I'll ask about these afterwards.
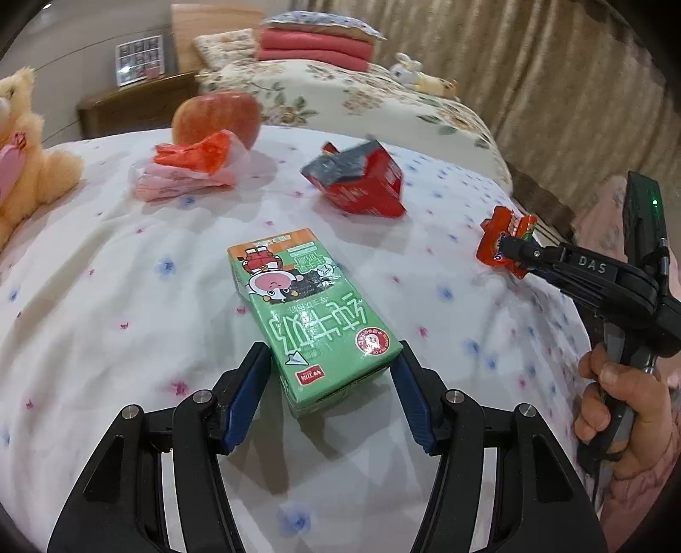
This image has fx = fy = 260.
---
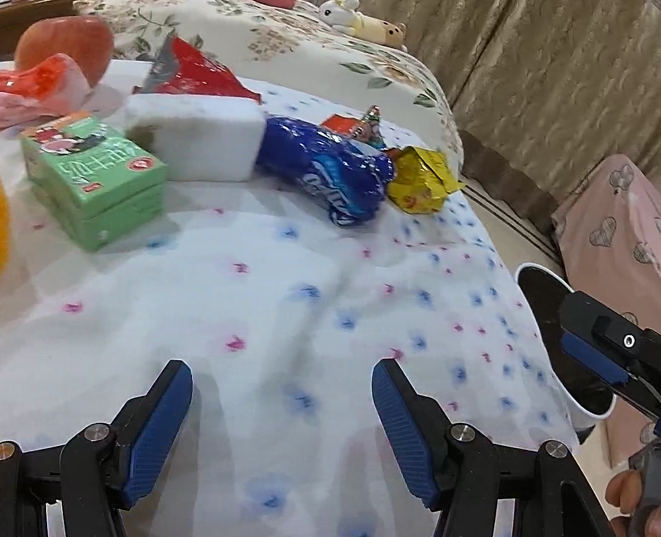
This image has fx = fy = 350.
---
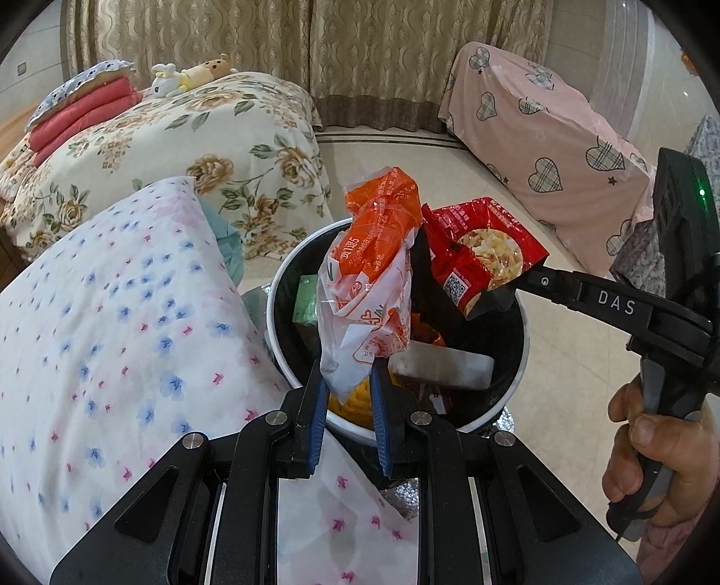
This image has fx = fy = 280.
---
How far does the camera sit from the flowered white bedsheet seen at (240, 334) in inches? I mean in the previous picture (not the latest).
5 inches
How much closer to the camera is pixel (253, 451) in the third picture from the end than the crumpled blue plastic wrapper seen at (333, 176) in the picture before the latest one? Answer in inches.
4 inches
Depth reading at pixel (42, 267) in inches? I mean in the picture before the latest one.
4 inches
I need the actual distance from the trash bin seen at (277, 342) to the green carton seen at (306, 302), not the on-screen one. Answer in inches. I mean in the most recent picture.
2 inches
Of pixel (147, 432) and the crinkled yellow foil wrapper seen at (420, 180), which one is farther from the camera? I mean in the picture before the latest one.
the crinkled yellow foil wrapper seen at (420, 180)
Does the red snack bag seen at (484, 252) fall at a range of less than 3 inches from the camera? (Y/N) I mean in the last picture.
N
